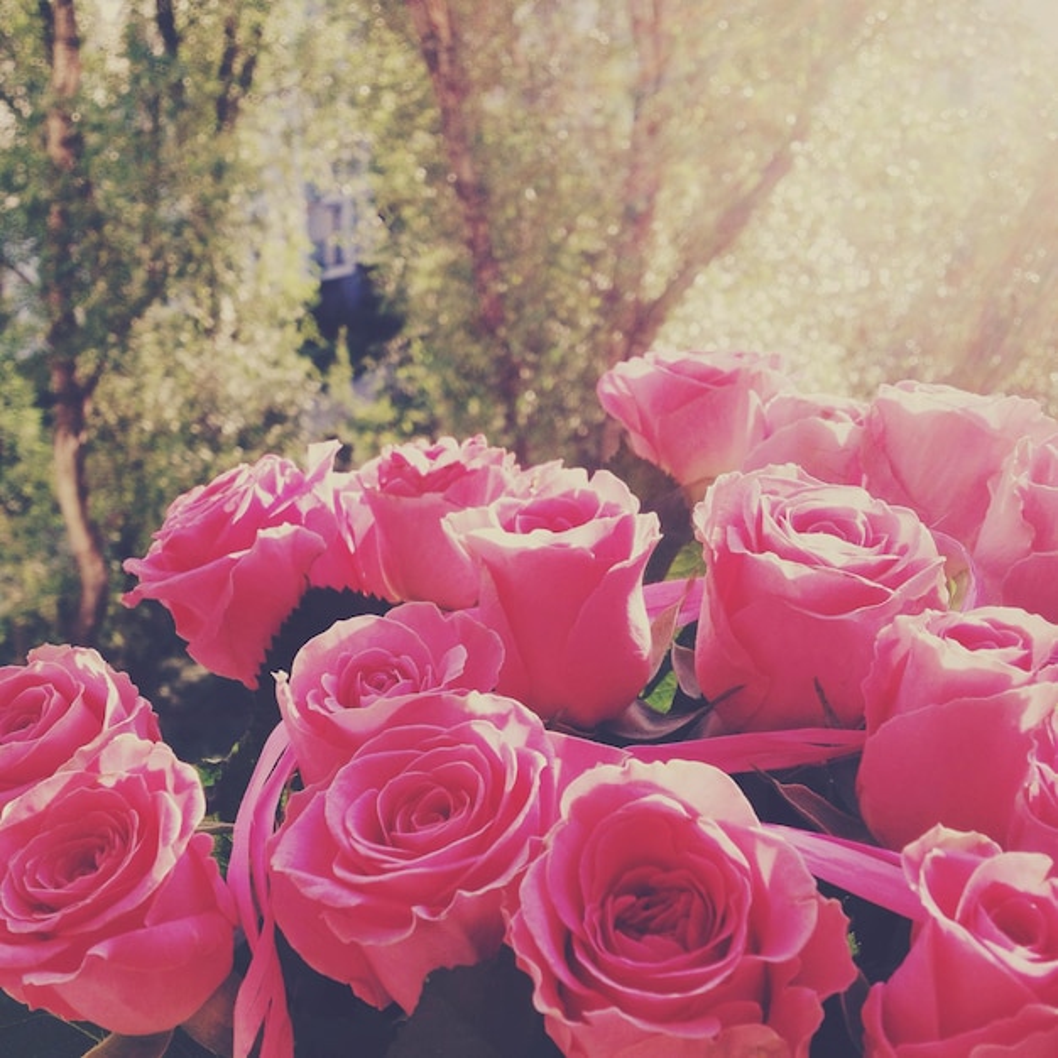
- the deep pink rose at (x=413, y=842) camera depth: 14.9 inches.
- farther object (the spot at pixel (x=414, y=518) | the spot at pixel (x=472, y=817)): The spot at pixel (x=414, y=518).
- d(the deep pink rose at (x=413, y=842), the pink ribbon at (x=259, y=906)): 2.7 inches.
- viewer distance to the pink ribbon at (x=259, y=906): 16.7 inches.
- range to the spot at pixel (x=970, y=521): 19.3 inches.
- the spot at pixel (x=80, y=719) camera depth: 17.7 inches.
